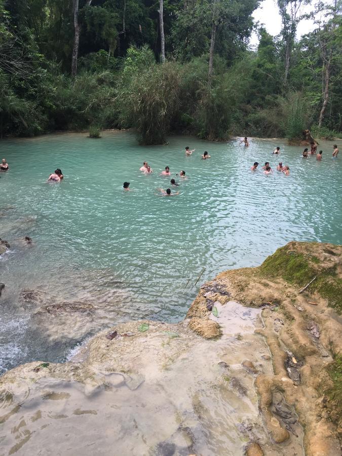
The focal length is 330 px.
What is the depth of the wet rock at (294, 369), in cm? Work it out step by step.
Edges: (286, 351), (298, 384)
Real size ≈ 40.8 cm
Size in the image = √((298 − 286)² + (384 − 351)²) = 35 px
Depth = focal length × real size / size in the image = 330 × 40.8 / 35 = 384.7 cm
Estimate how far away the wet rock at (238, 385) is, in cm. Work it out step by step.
Edges: (231, 378), (246, 395)
Real size ≈ 25.1 cm
Size in the image = √((246 − 231)² + (395 − 378)²) = 23 px
Depth = focal length × real size / size in the image = 330 × 25.1 / 23 = 360.1 cm
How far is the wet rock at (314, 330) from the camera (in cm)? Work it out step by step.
Edges: (309, 322), (319, 337)
Real size ≈ 23.8 cm
Size in the image = √((319 − 309)² + (337 − 322)²) = 18 px
Depth = focal length × real size / size in the image = 330 × 23.8 / 18 = 436.3 cm
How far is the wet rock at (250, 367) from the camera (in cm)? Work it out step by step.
Edges: (243, 360), (256, 374)
Real size ≈ 22.5 cm
Size in the image = √((256 − 243)² + (374 − 360)²) = 19 px
Depth = focal length × real size / size in the image = 330 × 22.5 / 19 = 390.8 cm
